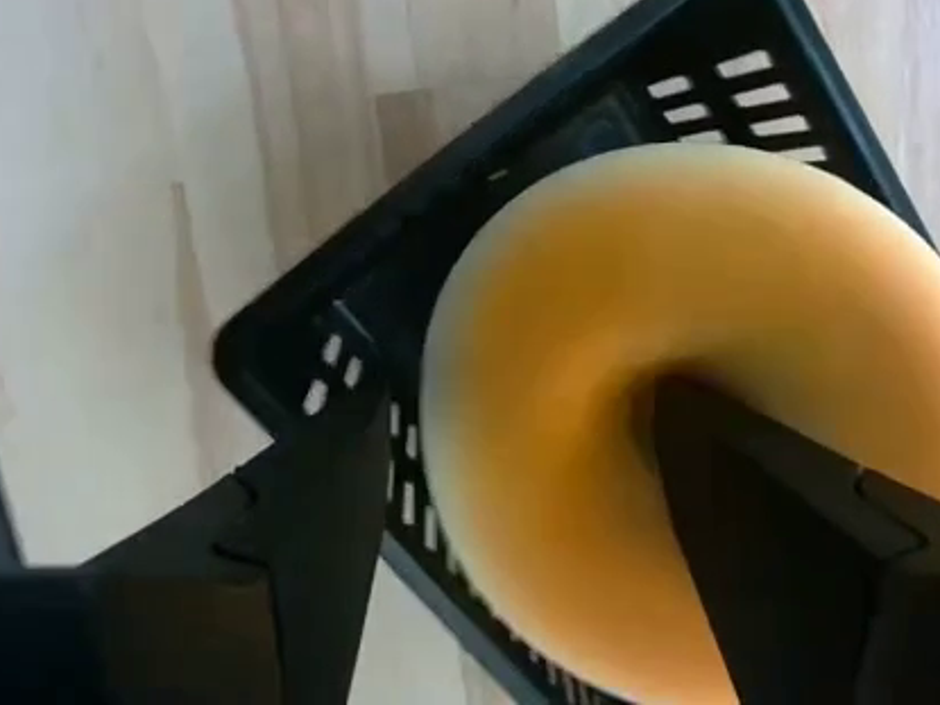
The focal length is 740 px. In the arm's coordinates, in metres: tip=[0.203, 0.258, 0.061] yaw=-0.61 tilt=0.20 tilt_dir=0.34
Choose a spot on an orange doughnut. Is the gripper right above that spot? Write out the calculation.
Orange doughnut: pixel (723, 277)
Spot straight below the gripper: (542, 416)
Gap right in the picture ≈ 0.021 m
Gap up in the picture ≈ 0.023 m
Picture right, in the arm's axes = (cos(yaw), sin(yaw)) = (cos(-0.61), sin(-0.61)) = (0.820, -0.573)
Picture up, in the arm's axes = (-sin(yaw), cos(yaw)) = (0.573, 0.820)
Move = gap right · picture right + gap up · picture up = 0.021 · (0.820, -0.573) + 0.023 · (0.573, 0.820) = (0.030, 0.007) m
New position = tip + move = (0.203, 0.258) + (0.030, 0.007) = (0.233, 0.265) m
Distance to move = √(0.030² + 0.007²) = 0.031 m
Lined up (within 0.02 m)? 0.031 ≥ 0.02, so no
